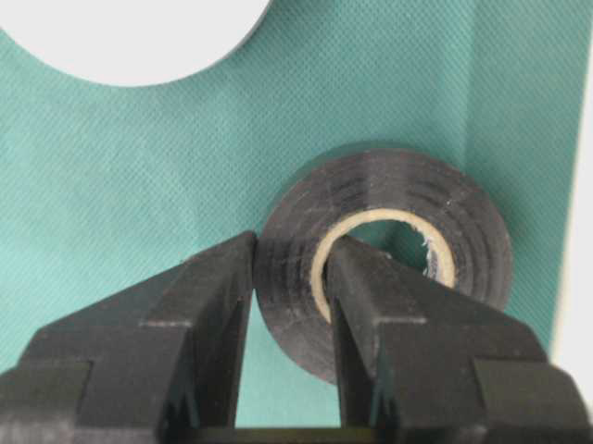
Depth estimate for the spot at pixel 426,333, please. 8.6 centimeters
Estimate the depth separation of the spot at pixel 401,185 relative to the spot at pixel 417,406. 7.0 centimeters
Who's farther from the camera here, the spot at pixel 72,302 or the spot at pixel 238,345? The spot at pixel 72,302
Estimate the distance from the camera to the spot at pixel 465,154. 17.0 centimeters
